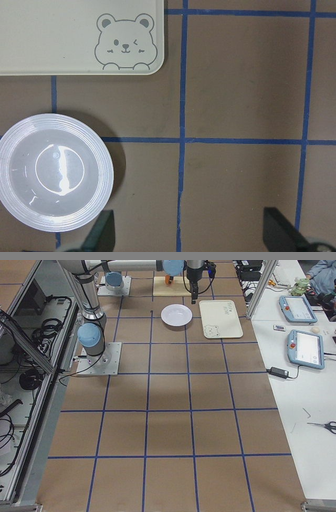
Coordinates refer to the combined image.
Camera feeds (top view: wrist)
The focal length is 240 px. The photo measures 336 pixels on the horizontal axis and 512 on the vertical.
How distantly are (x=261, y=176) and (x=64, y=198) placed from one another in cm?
39.3

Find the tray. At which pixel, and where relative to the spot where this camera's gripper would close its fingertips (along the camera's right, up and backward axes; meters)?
[53,36], offset (-0.225, 0.223, -0.289)

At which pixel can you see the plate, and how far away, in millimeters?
[10, 179], 455 millimeters

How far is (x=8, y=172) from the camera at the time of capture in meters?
0.452

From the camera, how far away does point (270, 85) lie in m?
0.464

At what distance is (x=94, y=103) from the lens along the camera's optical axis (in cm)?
46.6

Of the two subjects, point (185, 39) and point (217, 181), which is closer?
point (185, 39)

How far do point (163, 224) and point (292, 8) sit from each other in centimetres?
48.4

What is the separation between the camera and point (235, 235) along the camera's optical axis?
0.499m

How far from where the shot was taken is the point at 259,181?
486 mm

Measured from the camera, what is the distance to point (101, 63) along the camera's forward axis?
0.455m

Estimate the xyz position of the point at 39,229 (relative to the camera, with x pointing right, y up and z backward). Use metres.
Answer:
(-0.247, -0.197, -0.463)

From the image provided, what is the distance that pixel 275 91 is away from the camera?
46.6cm

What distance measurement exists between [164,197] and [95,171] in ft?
0.472

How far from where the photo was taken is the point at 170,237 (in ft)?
1.639

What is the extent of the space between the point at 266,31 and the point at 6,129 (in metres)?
0.530

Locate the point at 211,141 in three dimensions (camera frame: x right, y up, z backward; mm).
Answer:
(82, -30, -476)
